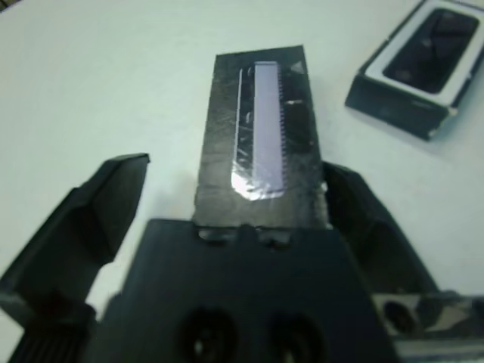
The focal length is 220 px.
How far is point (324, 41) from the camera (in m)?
0.17
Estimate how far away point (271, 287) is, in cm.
4.4
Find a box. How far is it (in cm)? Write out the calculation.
Pixel: (412, 83)
Endpoints: (383, 43), (469, 83)
Apparent size = √((469 - 383)² + (83 - 43)²) = 95 px
Physical size ≈ 5.1 cm
Distance = focal length · physical size / apparent size = 220 · 5.1 / 95 = 11.8 cm
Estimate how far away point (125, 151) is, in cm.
15.3
